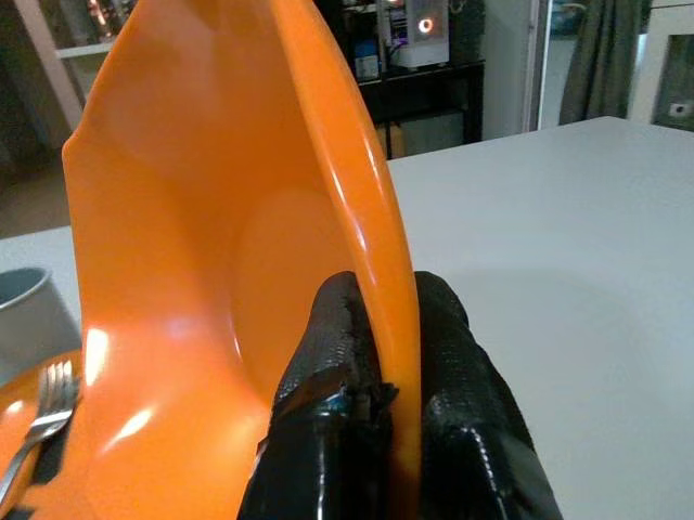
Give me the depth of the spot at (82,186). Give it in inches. ~7.2 inches
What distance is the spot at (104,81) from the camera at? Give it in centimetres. ~15.1 centimetres
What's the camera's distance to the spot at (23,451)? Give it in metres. ~0.272 metres
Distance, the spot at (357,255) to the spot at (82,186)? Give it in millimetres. ~165 millimetres
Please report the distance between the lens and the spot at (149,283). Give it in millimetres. ~192 millimetres
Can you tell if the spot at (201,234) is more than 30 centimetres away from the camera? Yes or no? No
